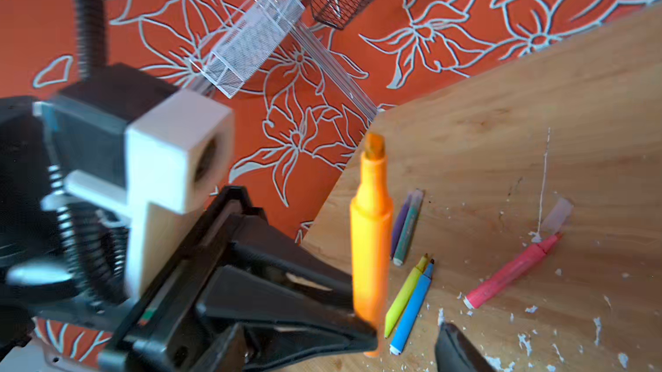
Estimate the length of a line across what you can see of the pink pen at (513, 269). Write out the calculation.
Real span ≈ 12.2 cm
Edge pixels: (467, 306), (559, 234)
Span in pixels = √((559 - 467)² + (306 - 234)²) = 117 px
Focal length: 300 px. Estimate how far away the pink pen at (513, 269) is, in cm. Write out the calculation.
Depth = focal length · real span / span in pixels = 300 · 12.2 / 117 = 31.3 cm
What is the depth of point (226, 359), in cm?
7.9
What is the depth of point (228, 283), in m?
0.132
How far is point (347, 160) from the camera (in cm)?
94.7
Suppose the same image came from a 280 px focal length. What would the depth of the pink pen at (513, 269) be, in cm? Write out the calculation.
Depth = focal length · real span / span in pixels = 280 · 12.2 / 117 = 29.2 cm
